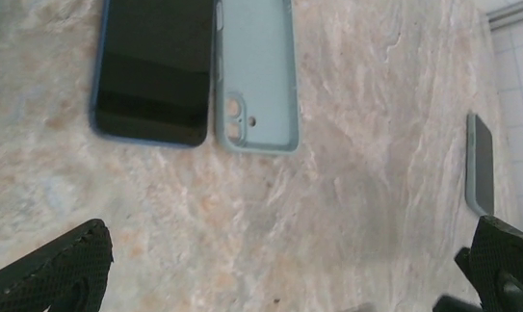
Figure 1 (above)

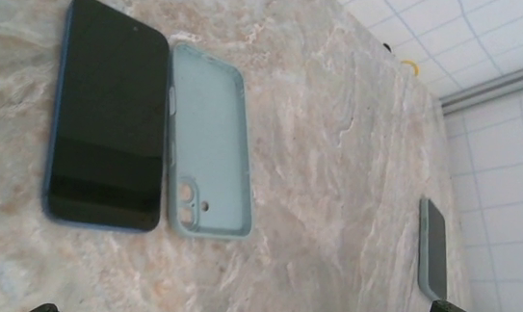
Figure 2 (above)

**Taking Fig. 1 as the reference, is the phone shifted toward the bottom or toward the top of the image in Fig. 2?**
toward the bottom

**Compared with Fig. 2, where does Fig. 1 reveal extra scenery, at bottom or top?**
bottom

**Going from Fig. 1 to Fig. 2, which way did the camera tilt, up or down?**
up

